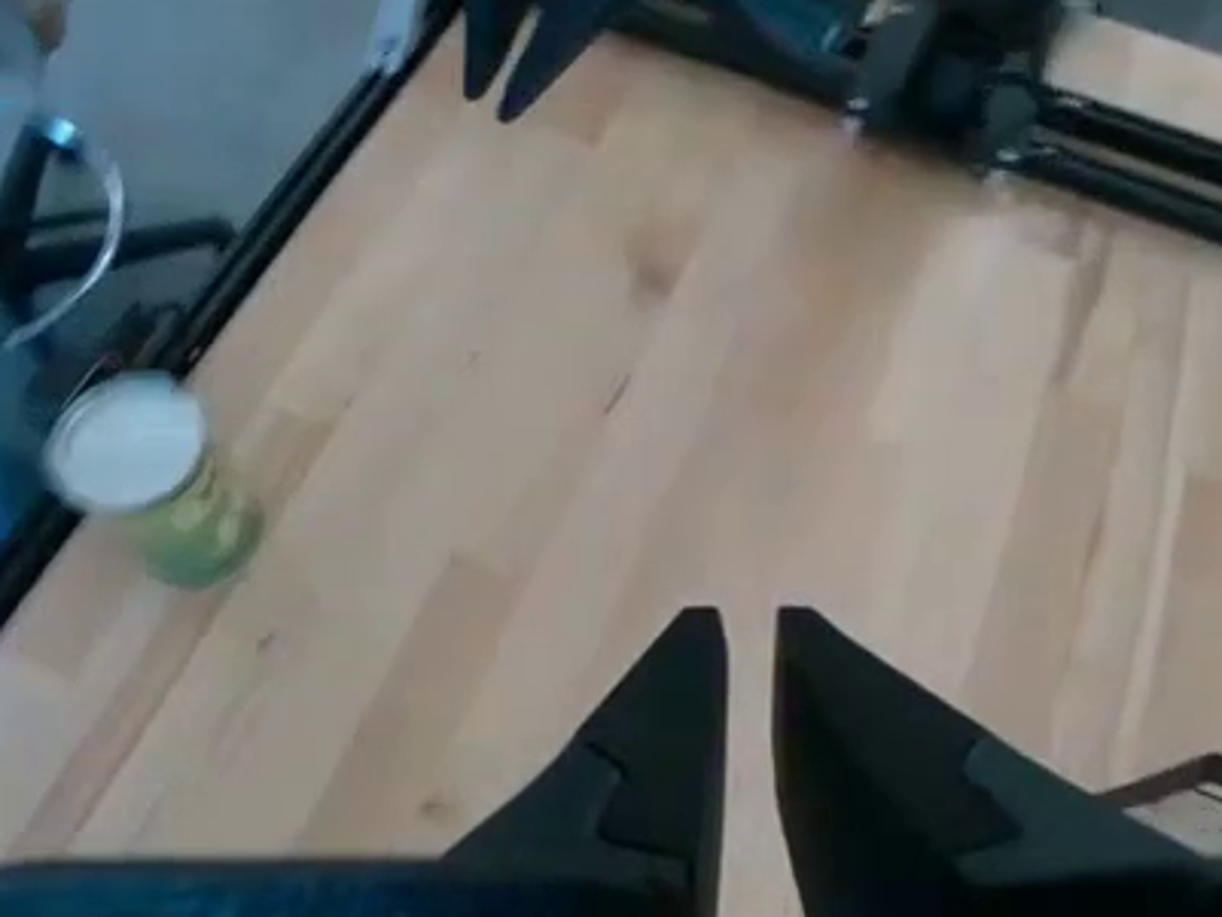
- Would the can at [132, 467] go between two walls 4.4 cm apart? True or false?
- False.
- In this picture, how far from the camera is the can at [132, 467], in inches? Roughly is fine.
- The range from the camera to the can at [132, 467] is 17 in.
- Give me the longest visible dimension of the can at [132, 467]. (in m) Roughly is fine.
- The overall length of the can at [132, 467] works out to 0.11 m.
